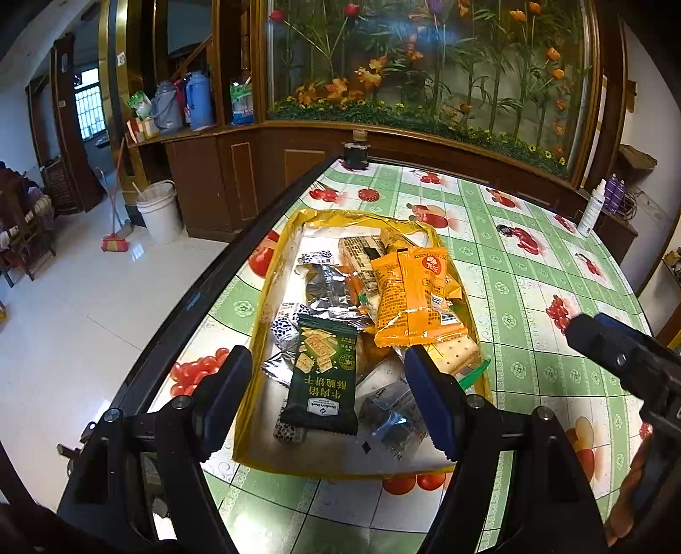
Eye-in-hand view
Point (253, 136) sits 48.6 inches from the camera.
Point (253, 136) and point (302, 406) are 56.3 inches apart.
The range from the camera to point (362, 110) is 43.3 inches.
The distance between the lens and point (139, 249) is 62.6 inches.
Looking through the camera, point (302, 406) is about 6.3 inches away.
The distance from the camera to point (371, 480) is 5.9 inches.
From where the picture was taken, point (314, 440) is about 6.5 inches away.
